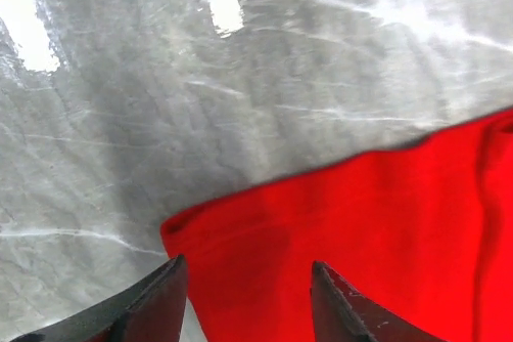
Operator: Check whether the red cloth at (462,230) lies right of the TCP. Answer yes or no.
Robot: yes
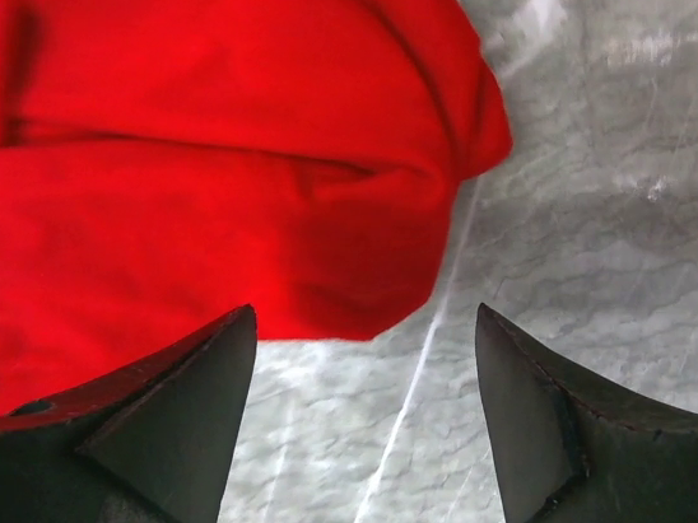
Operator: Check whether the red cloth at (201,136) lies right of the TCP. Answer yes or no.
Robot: no
